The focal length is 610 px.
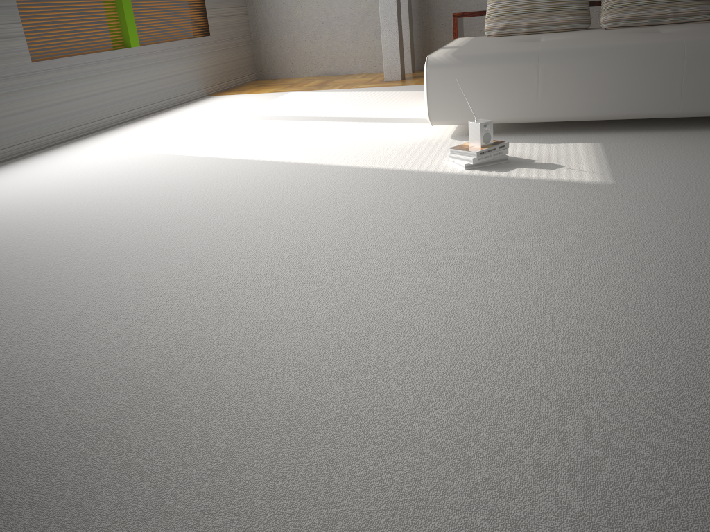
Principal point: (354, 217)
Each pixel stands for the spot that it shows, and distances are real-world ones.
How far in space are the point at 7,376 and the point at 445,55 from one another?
2994 millimetres

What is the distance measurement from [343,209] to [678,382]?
1639mm

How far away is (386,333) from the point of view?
1.70m

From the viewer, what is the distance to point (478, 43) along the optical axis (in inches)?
171

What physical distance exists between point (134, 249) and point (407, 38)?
18.2 feet

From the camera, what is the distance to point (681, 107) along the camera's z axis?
11.4 ft

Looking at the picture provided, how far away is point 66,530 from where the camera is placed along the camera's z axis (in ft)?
3.72

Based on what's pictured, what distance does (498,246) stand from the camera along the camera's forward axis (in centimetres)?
220

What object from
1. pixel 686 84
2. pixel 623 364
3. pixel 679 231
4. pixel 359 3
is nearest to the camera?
pixel 623 364

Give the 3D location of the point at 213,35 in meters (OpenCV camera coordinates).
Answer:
(-1.69, -2.18, 7.35)

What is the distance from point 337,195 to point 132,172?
1.58 m

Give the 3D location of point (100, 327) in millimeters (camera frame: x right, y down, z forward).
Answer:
(-784, 342, 1887)

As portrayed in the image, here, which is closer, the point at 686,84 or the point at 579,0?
the point at 686,84

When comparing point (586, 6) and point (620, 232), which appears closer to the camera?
point (620, 232)

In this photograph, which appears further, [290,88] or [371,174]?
[290,88]

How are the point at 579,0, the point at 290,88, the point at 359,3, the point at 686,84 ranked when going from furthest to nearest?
the point at 359,3
the point at 290,88
the point at 579,0
the point at 686,84

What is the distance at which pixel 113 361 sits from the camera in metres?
1.69

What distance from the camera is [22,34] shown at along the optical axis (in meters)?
4.67

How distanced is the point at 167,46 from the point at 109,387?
5535 millimetres

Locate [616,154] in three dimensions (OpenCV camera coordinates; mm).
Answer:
(1375, -331, 3219)

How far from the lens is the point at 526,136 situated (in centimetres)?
378

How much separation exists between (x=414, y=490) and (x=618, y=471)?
1.26 ft

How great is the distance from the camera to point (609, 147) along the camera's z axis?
3.36m
